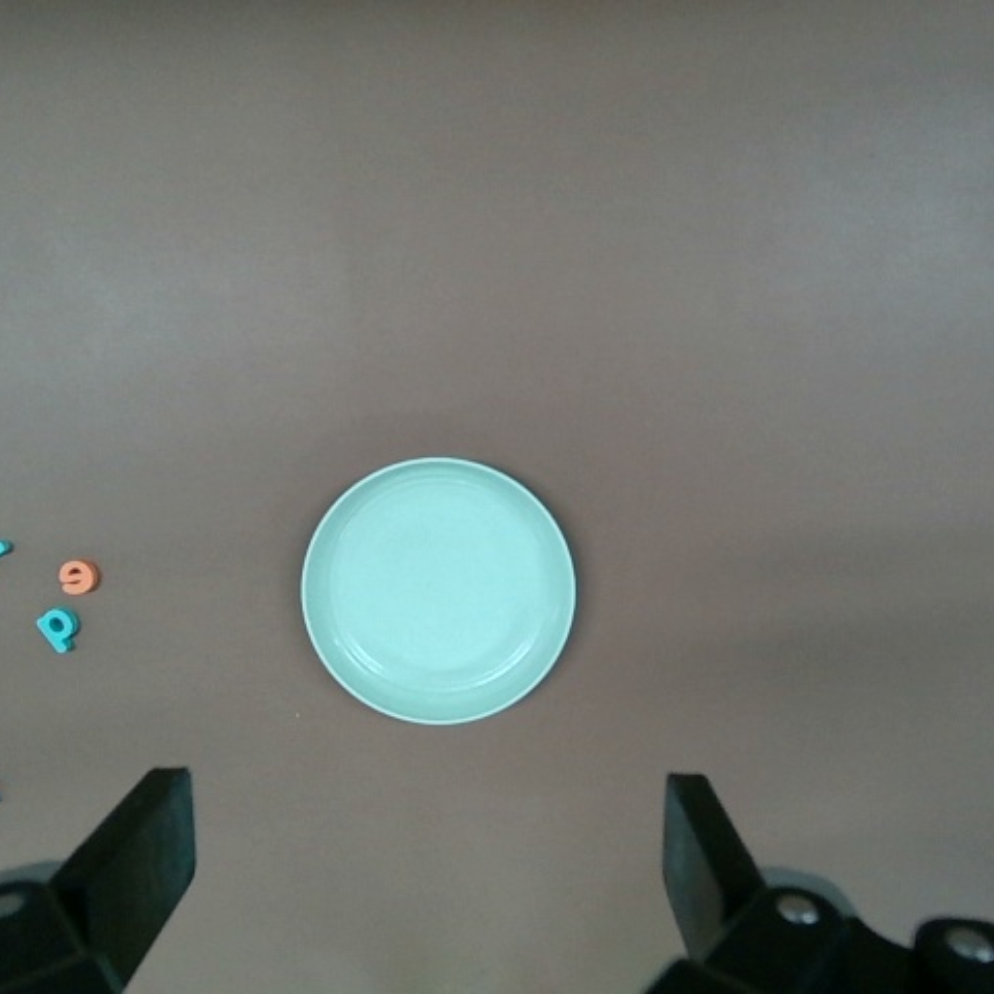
Is the separation between the blue plate at (440, 578) and the tool tip below 30 cm?
Answer:
no
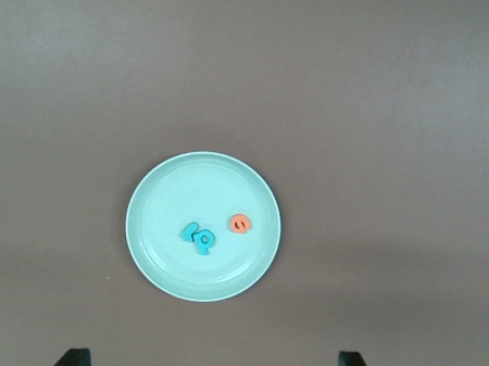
Is the separation between the blue plate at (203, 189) and the tool tip below 20 cm?
Answer:
no
